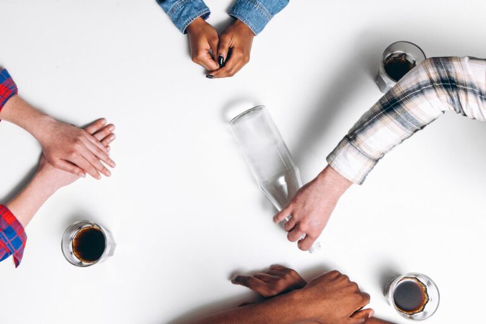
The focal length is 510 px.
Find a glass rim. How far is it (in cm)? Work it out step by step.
Location: (427, 286)
Edge pixels: (389, 288), (440, 299)
Apparent size = √((440 − 389)² + (299 − 288)²) = 52 px
Actual size ≈ 8.5 cm
Distance = focal length × actual size / apparent size = 510 × 8.5 / 52 = 83.4 cm
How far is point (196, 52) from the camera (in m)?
0.891
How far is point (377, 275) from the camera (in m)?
0.876
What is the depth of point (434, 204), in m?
0.878
